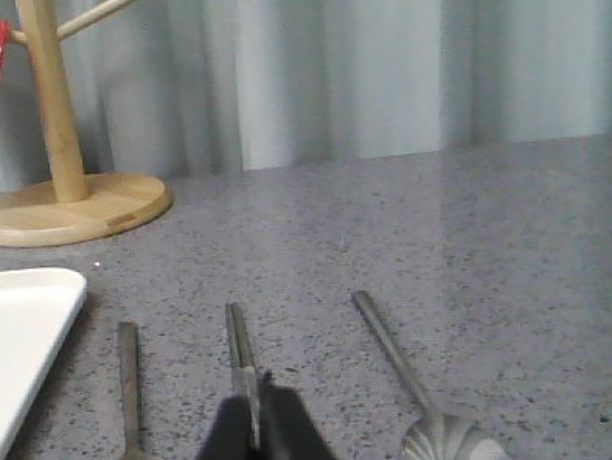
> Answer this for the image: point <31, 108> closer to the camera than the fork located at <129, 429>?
no
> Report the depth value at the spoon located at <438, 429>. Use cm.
Around 29.2 cm.
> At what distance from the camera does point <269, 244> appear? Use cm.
It's 49.3 cm away.
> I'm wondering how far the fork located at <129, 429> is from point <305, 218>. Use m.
Somewhere around 0.260 m.
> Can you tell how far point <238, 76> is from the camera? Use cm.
I'd say 63.9 cm.
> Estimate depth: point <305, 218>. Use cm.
About 53.7 cm from the camera.
